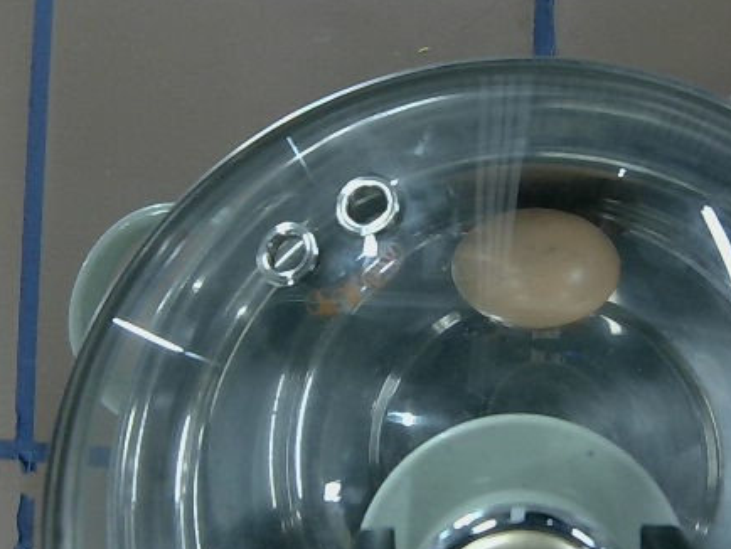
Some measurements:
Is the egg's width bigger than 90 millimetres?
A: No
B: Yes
A: No

